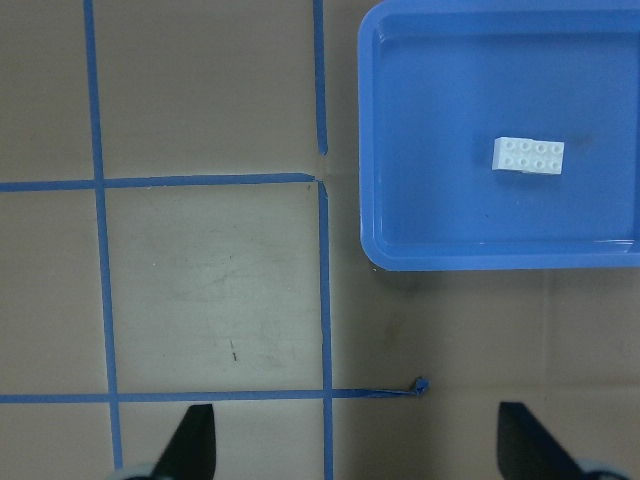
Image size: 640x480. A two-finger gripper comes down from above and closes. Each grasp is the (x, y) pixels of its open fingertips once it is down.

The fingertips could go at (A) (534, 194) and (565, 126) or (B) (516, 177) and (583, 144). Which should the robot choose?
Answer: A

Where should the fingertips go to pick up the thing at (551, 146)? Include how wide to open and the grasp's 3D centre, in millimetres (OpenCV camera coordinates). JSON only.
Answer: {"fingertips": [[520, 182], [527, 131]], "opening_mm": 53, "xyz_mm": [210, -89, 484]}

